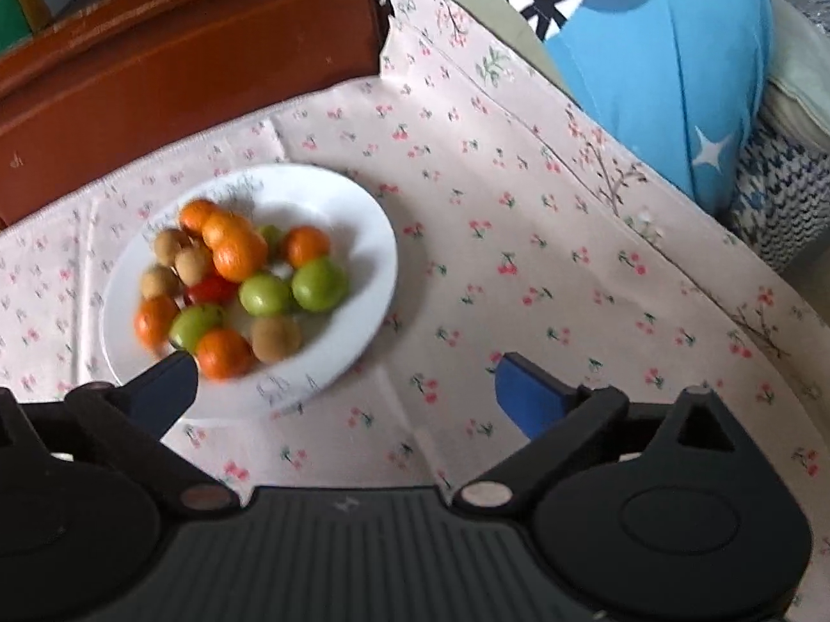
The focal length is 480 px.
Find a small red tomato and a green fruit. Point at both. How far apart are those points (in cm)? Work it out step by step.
Small red tomato: at (215, 289), depth ≈ 28.6 cm
Green fruit: at (321, 280), depth ≈ 26.2 cm
Gap across the image ≈ 6.8 cm
Depth gap = 28.6 - 26.2 = 2.4 cm
Distance = sqrt(gap across the image^2 + depth gap^2) = sqrt(6.8^2 + 2.4^2) = 7.2 cm
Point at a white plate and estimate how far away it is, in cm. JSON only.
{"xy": [272, 194], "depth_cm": 34.9}
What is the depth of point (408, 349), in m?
0.256
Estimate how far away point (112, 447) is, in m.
0.065
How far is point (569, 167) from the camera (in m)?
0.254
